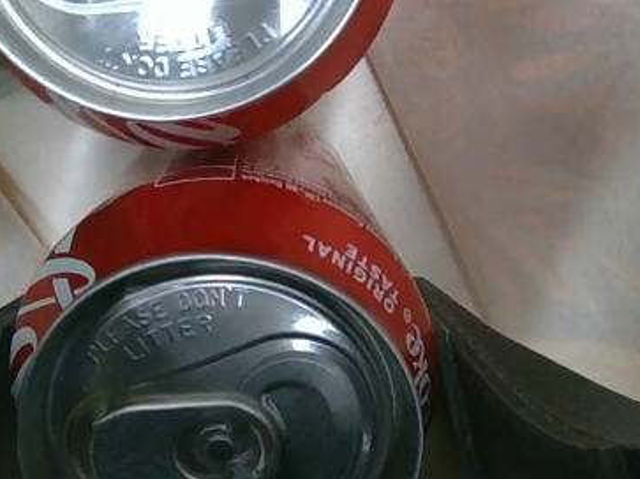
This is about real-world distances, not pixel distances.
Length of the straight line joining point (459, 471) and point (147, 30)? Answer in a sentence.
That's roughly 7.8 cm.
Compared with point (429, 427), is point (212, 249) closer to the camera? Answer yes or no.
Yes.
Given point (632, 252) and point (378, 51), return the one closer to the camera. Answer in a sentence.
That's point (632, 252).
